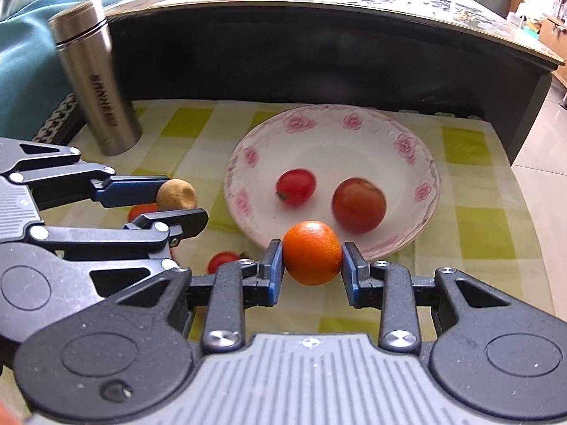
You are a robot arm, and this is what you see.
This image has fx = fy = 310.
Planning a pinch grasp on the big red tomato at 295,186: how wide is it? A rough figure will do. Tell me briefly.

The big red tomato at 295,186: about 3 centimetres.

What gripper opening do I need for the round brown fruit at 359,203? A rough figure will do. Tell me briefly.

Just about 4 centimetres.

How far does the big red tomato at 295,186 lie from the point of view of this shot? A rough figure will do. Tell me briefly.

Its depth is about 24 centimetres.

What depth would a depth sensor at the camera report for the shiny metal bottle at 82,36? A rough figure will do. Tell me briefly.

Around 21 centimetres.

